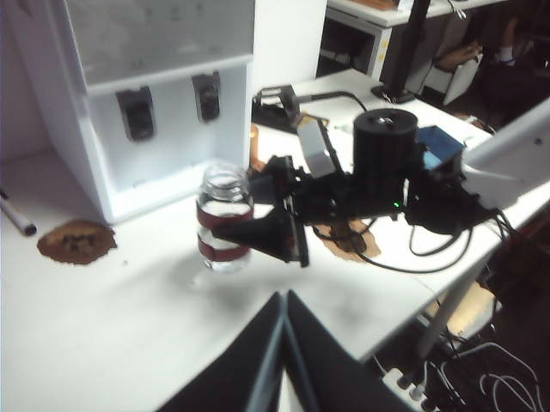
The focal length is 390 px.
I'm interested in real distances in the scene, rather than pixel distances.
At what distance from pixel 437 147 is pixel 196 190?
46.1cm

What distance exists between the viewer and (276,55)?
90.5 cm

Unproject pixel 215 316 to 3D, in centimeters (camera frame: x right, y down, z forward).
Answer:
(-8.4, 13.5, 48.4)

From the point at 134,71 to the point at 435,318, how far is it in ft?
3.380

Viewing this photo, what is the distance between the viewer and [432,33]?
2.114 metres

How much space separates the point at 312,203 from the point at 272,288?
0.176m

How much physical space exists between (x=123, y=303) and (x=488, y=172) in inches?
17.08

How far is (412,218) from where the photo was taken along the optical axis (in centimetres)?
38.7

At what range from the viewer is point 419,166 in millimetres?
364

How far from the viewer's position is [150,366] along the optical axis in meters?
0.434

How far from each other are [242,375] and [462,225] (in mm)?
349

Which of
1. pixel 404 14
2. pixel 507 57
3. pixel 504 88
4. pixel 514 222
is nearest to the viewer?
pixel 514 222

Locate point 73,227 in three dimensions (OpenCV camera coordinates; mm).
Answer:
(-307, 30, 575)

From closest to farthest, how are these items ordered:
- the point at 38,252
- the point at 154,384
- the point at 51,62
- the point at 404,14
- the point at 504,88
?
1. the point at 154,384
2. the point at 51,62
3. the point at 38,252
4. the point at 404,14
5. the point at 504,88

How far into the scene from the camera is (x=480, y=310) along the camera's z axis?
1293 millimetres

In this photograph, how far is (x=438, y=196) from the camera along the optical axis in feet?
1.210

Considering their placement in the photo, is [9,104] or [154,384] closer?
[154,384]

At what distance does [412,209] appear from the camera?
0.382 m

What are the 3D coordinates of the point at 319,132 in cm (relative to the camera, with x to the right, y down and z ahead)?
(3.4, -7.0, 36.1)

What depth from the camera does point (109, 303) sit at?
48.7 cm

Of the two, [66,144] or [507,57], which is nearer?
[66,144]

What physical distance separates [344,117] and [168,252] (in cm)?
52.3

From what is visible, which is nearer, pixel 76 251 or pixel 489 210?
pixel 489 210
